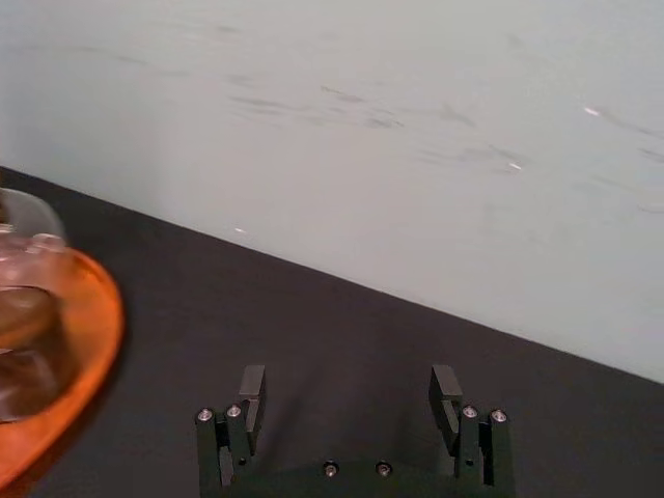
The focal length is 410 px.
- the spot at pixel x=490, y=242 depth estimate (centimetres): 37.4
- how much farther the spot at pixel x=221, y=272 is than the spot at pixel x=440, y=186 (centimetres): 5.7
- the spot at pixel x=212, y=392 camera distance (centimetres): 29.4
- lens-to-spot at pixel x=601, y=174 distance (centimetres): 31.9
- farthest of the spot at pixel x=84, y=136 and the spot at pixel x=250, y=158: spot at pixel x=84, y=136
